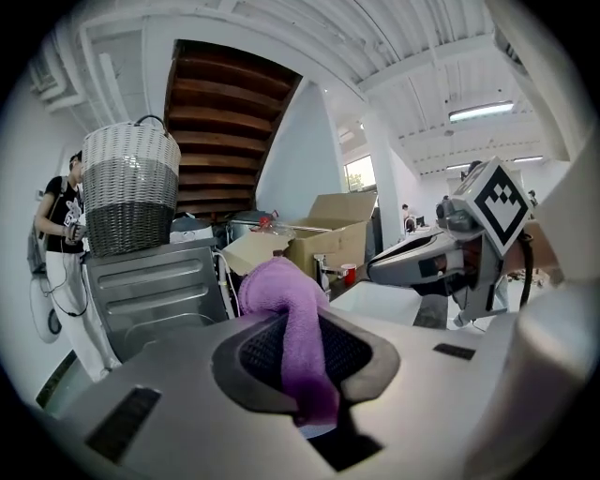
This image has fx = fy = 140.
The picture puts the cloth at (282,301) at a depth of 8.7 centimeters.
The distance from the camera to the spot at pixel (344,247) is 72.4 centimeters.
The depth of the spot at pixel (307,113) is 120.3 centimeters.
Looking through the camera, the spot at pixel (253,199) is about 224.0 centimeters away.
